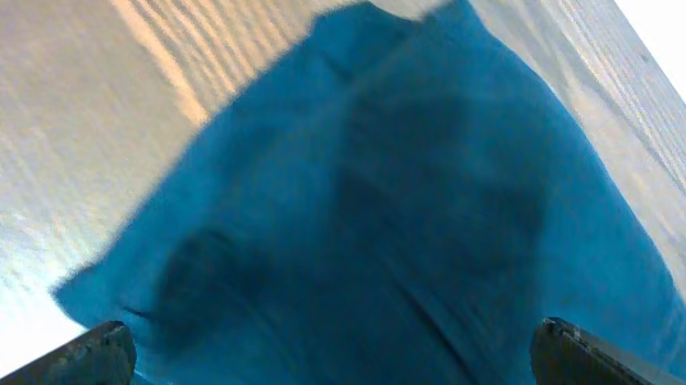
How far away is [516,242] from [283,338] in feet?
0.412

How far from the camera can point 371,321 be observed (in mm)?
185

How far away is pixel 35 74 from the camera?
204 mm

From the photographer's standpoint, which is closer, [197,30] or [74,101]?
[74,101]

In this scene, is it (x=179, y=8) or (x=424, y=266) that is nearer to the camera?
(x=424, y=266)

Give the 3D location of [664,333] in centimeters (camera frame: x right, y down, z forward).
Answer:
(18.4, 8.1, 23.8)

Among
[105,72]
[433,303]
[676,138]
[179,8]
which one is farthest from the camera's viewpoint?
[676,138]

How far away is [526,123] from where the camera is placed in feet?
0.737

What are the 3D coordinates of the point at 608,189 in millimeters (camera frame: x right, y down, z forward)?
(153, -1, 241)

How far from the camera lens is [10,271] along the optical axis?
18.5cm

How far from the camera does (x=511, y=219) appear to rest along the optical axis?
213 mm

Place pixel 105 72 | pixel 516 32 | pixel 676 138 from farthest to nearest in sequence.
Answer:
pixel 676 138
pixel 516 32
pixel 105 72

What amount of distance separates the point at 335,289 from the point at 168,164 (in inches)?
4.35

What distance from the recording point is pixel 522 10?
32.2cm

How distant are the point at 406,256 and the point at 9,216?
7.33 inches

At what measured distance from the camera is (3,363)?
176 mm

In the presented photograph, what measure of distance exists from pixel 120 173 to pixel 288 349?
0.123 metres

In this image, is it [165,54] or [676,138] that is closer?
[165,54]

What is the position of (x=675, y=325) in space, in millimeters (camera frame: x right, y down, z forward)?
(193, 78, 242)

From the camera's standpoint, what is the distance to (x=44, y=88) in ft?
0.671

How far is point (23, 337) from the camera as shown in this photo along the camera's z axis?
18.1 centimetres

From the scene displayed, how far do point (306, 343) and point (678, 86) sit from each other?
0.383 meters

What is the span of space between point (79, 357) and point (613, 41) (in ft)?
1.368
